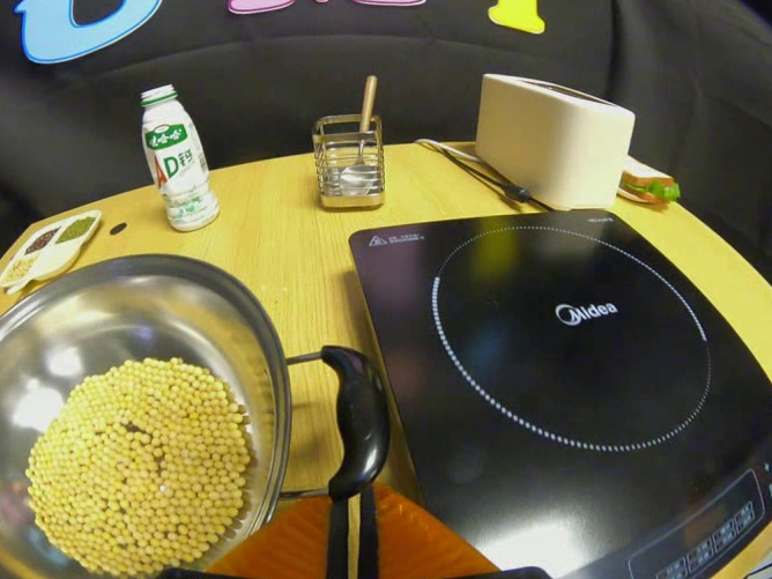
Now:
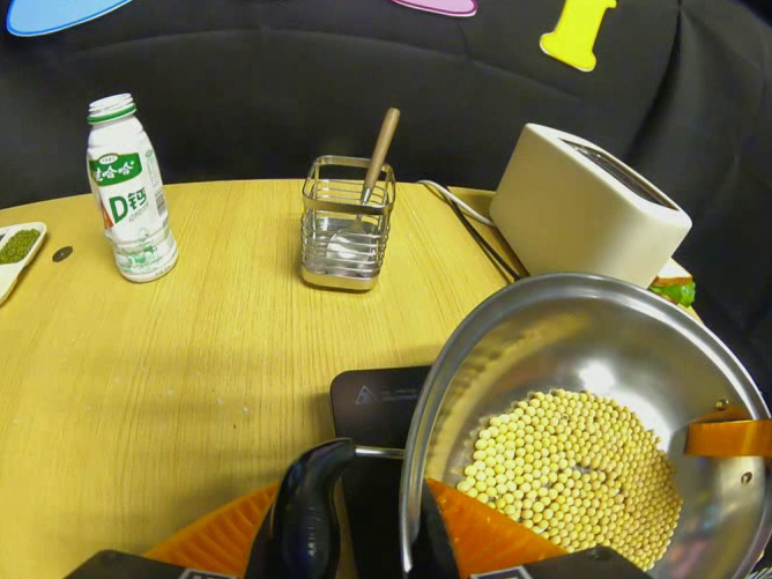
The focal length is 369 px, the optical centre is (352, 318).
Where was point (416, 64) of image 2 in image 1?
[390, 49]
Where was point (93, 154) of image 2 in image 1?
[148, 127]
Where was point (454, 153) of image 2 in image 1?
[444, 119]
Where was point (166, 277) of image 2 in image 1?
[212, 224]
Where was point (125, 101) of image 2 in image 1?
[167, 89]
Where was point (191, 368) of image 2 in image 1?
[238, 273]
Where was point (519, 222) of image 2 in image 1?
[497, 151]
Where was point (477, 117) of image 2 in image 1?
[454, 85]
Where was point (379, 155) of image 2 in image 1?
[367, 109]
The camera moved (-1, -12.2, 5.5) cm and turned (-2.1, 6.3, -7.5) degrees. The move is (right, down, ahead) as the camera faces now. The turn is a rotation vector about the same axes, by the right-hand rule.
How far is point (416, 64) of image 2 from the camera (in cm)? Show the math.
Same point in image 1: (390, 49)
Lens distortion: too large to triangulate
Depth by eye: about 44.2 cm
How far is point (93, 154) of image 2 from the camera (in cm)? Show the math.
Same point in image 1: (148, 127)
Lens distortion: too large to triangulate
Depth by eye: about 21.4 cm
